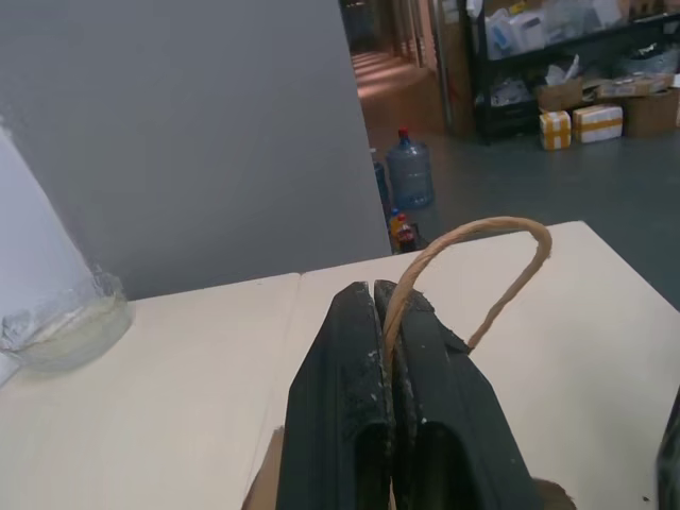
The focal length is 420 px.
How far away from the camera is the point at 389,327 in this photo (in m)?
0.072

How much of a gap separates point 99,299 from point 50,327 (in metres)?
0.072

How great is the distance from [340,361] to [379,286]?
0.025 metres

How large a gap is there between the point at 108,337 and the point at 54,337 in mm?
62

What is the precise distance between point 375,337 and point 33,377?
2.128 ft

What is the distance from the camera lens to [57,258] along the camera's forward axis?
674 millimetres

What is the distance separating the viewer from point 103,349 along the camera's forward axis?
55.7cm

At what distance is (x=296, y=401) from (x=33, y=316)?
0.689m

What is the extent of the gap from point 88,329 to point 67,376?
0.063 m

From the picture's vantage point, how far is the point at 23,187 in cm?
63.7

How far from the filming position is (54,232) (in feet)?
2.219

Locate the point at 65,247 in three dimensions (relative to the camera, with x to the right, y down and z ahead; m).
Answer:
(-0.458, -0.018, 0.692)

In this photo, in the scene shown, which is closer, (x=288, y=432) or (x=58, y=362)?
(x=288, y=432)

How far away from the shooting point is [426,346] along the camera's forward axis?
0.223ft

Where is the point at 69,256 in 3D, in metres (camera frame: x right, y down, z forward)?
(-0.454, -0.002, 0.697)

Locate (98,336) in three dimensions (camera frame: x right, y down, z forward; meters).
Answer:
(-0.321, 0.105, 0.553)

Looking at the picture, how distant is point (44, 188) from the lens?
664mm

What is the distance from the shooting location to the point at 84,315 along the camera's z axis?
0.599 metres

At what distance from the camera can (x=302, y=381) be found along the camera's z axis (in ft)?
0.221
